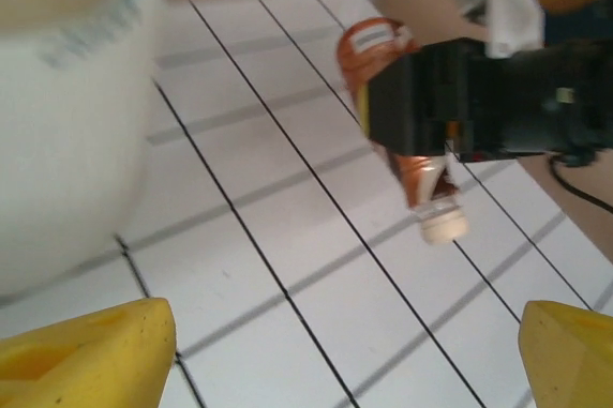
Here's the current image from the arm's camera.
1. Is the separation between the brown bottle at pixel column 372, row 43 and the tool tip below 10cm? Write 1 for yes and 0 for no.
0
